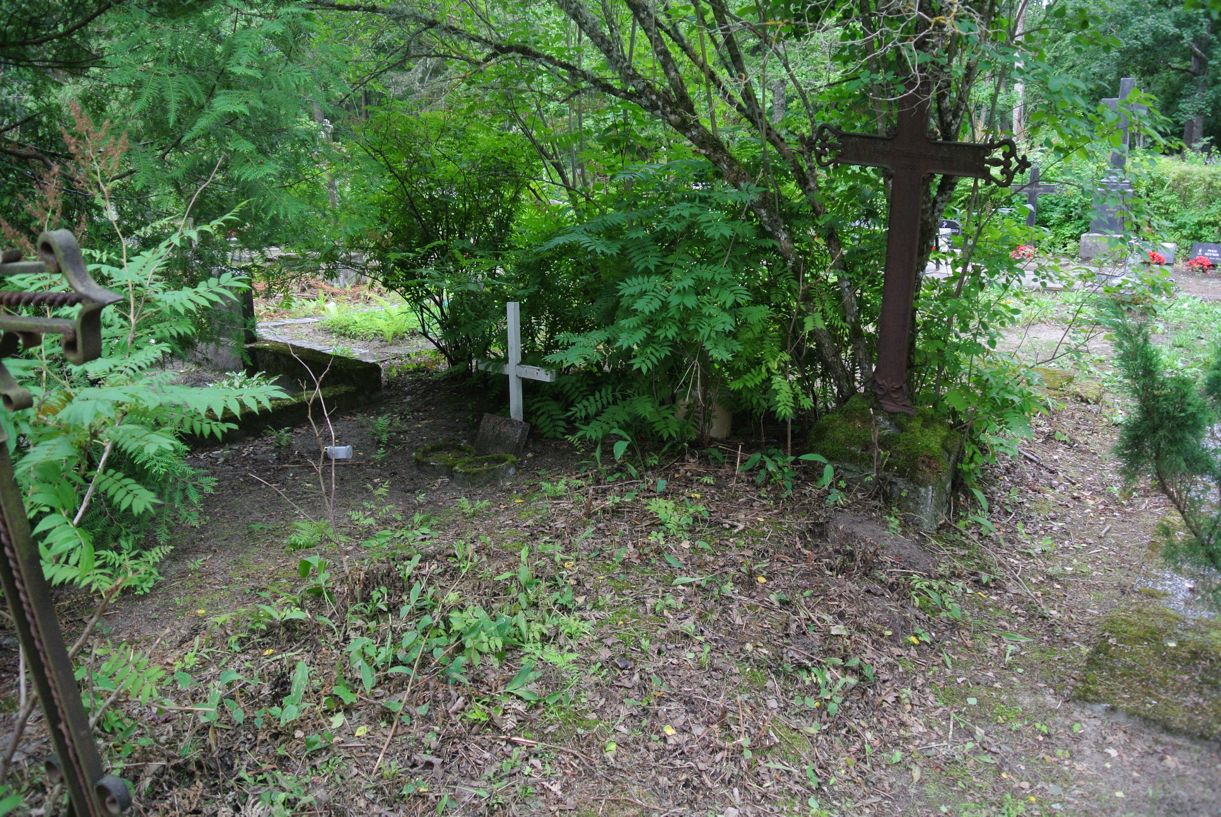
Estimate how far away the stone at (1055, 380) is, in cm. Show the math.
Edges: (1032, 370), (1074, 376)
Actual span ~ 30.8 cm
Span in pixels = sqrt((1074 - 1032)**2 + (376 - 370)**2) = 42 px
Focal length ~ 920 px
Depth = focal length * actual span / span in pixels = 920 * 30.8 / 42 = 674.7 cm
